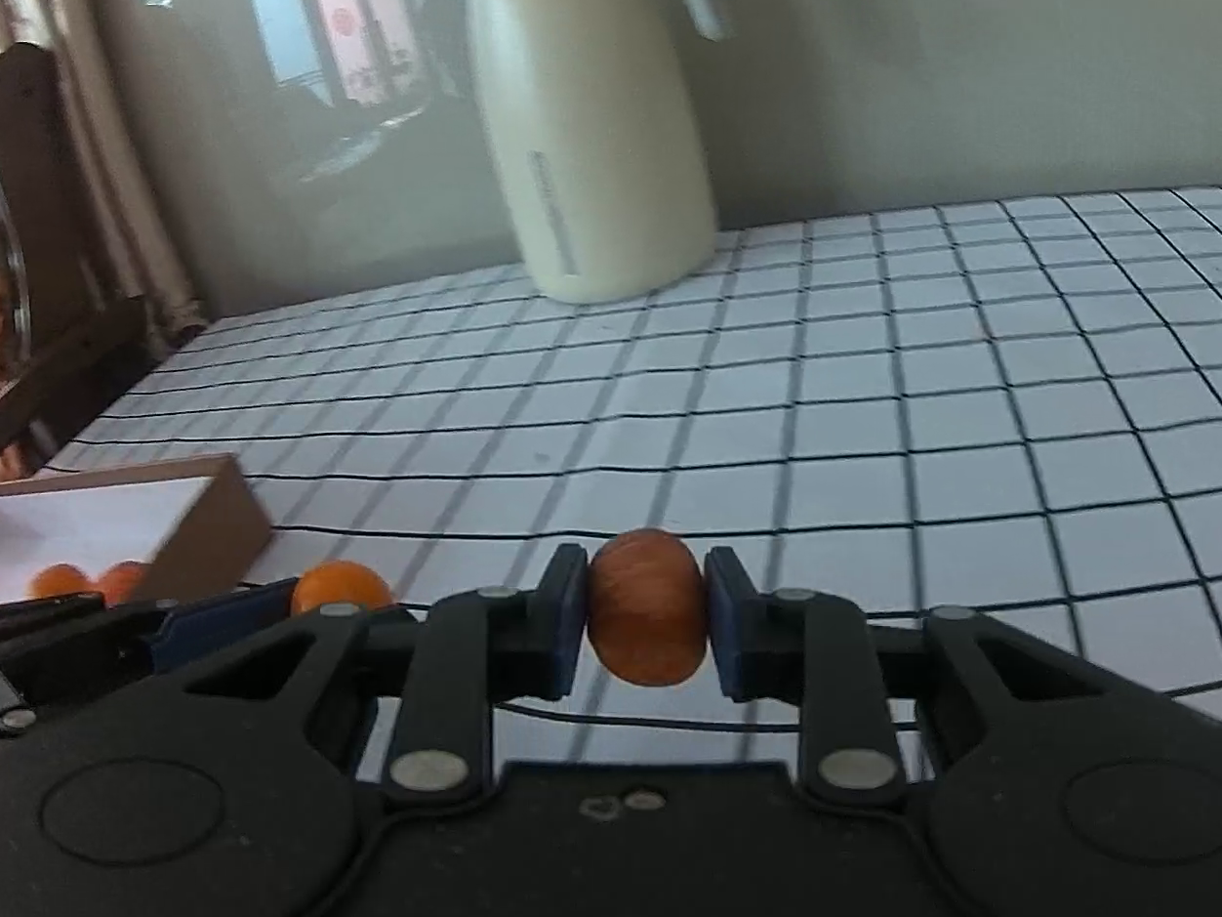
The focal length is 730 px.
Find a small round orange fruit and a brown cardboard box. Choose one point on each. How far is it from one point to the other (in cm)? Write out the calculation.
Small round orange fruit: pixel (644, 580), depth ≈ 12.8 cm
Brown cardboard box: pixel (188, 519), depth ≈ 25.8 cm
Difference across the image ≈ 19.3 cm
Depth difference = 25.8 − 12.8 = 13.0 cm
Distance = √(difference across the image² + depth difference²) = √(19.3² + 13.0²) = 23.3 cm
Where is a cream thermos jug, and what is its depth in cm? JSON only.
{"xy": [585, 104], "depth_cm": 39.6}
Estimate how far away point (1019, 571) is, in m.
0.201
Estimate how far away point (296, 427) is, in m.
0.413
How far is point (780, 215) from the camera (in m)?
0.535
